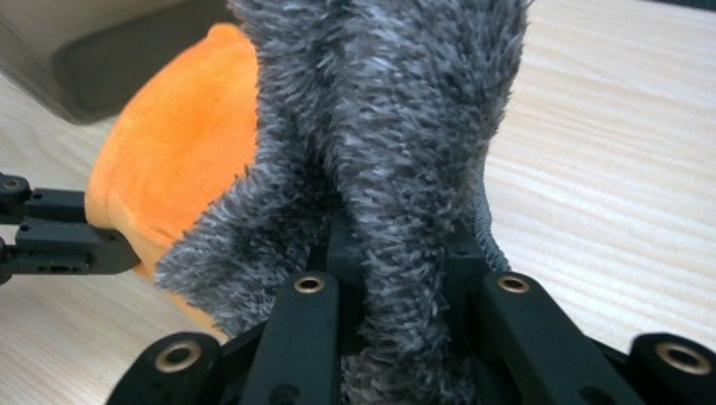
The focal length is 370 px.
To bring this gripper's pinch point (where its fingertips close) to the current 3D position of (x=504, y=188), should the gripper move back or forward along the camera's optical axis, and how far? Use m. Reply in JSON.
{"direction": "forward", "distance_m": 0.115}

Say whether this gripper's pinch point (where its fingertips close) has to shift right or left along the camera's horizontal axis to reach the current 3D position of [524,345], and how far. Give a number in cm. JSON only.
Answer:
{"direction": "right", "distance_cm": 1.7}

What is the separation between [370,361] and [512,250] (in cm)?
15.0

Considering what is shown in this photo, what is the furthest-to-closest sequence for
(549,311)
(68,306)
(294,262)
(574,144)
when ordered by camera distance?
(574,144)
(68,306)
(294,262)
(549,311)

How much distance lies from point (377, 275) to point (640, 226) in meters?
0.206

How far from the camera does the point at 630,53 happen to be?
0.941ft

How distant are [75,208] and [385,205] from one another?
14.7 cm

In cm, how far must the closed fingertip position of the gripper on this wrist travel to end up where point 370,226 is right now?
3.5

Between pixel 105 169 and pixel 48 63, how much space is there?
0.156 meters

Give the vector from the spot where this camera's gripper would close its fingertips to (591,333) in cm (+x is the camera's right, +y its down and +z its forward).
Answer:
(10.7, 5.8, 6.8)

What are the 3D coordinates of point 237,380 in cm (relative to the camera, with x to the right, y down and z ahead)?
(-2.1, 3.2, 6.5)

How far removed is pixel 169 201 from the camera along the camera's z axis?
4.94 inches

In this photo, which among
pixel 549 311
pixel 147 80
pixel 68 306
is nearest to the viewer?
pixel 549 311

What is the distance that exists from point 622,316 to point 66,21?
354mm

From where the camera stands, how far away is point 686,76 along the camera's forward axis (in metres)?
0.269

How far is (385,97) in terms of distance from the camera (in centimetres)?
7.4

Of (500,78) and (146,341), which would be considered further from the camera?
(146,341)

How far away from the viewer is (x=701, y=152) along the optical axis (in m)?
0.233

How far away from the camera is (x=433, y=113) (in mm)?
74

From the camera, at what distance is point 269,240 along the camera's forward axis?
0.096 meters

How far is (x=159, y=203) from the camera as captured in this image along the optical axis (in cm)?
12.5

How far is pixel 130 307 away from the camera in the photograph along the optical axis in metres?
0.201

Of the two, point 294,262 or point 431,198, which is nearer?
point 431,198

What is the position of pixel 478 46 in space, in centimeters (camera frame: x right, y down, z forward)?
(2.4, -3.1, 7.2)

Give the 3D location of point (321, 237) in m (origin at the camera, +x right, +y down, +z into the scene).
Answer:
(-0.010, 0.009, 0.099)

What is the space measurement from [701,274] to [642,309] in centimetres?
4.1

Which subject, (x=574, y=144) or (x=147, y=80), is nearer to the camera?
(x=574, y=144)
